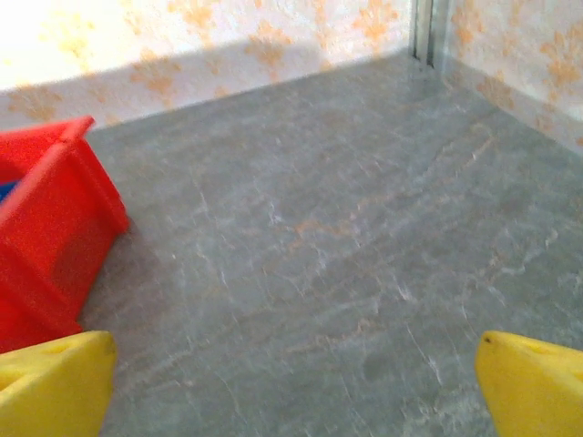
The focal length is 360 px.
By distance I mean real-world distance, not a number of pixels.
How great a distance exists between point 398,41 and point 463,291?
40.6cm

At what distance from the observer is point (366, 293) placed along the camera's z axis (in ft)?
0.641

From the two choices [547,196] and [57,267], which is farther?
[547,196]

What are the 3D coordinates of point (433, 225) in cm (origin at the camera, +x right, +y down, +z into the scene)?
(8.7, 0.6, 22.5)

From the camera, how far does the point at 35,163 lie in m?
0.249

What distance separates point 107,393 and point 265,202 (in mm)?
188

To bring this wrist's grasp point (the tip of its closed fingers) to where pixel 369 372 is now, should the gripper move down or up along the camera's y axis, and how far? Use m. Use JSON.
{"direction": "down", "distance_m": 0.037}

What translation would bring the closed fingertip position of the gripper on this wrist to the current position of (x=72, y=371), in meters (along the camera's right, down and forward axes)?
(-0.049, -0.001, -0.017)

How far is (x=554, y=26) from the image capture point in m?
0.302

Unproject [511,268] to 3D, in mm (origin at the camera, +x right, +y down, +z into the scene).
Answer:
(118, 29, 193)

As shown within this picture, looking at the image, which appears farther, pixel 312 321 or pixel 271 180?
pixel 271 180

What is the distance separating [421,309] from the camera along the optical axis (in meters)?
0.183

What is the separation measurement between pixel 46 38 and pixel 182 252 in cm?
32.5

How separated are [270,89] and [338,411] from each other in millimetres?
366

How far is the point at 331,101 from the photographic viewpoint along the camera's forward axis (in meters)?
0.380

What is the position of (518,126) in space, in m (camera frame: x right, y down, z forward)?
(0.185, -0.074, 0.293)

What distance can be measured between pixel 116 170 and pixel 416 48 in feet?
1.300

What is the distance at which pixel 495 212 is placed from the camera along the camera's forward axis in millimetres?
225

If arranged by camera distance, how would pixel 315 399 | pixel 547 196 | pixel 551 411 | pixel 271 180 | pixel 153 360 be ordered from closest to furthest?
pixel 551 411 → pixel 315 399 → pixel 153 360 → pixel 547 196 → pixel 271 180

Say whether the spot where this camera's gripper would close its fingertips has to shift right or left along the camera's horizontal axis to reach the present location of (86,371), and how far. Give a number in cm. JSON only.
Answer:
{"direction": "left", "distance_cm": 4.9}

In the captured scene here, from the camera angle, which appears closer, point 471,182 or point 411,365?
point 411,365

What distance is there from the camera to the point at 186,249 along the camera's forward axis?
9.53 inches

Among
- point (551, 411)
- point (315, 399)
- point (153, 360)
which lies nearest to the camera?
point (551, 411)

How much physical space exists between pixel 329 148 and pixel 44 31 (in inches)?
13.29

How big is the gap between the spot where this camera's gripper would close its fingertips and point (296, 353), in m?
0.089

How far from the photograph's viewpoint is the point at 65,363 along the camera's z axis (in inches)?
2.93

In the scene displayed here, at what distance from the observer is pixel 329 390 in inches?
6.30
